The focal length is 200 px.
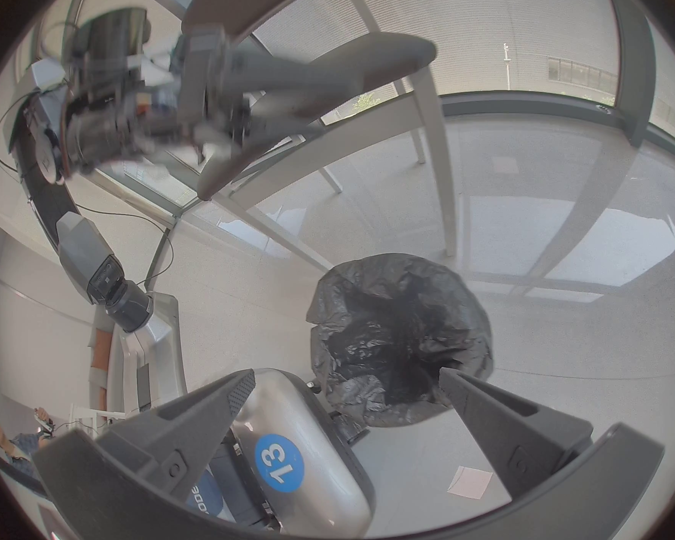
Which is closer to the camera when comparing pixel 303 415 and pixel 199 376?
pixel 303 415

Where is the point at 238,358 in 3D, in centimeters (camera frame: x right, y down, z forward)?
(-40.5, 35.8, 71.1)

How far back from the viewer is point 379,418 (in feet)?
0.642

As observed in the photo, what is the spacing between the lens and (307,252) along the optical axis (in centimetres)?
46.8

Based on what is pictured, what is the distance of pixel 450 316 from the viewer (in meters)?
0.202

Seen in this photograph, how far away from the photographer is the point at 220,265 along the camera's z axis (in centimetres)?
108.0

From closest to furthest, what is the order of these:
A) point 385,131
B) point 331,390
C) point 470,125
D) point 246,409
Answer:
point 385,131 → point 331,390 → point 246,409 → point 470,125

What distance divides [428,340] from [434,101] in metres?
0.274

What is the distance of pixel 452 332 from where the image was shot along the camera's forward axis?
0.647 feet

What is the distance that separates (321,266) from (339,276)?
0.224m

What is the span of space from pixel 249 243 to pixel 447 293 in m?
0.983

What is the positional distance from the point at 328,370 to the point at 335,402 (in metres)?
0.043

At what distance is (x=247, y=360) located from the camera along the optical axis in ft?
2.244

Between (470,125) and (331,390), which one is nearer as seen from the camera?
(331,390)

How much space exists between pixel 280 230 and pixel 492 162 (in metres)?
0.660

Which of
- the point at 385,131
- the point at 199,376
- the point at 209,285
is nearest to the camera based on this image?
the point at 385,131

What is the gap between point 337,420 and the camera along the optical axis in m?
0.323

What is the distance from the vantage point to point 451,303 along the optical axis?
206 millimetres

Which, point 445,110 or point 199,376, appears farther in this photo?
point 199,376

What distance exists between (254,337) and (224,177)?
24.83 inches

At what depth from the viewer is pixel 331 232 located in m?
0.704

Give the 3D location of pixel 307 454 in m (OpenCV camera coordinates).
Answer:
(-0.046, 0.267, 0.218)

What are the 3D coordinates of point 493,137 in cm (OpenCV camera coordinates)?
(54.1, -46.9, 49.2)
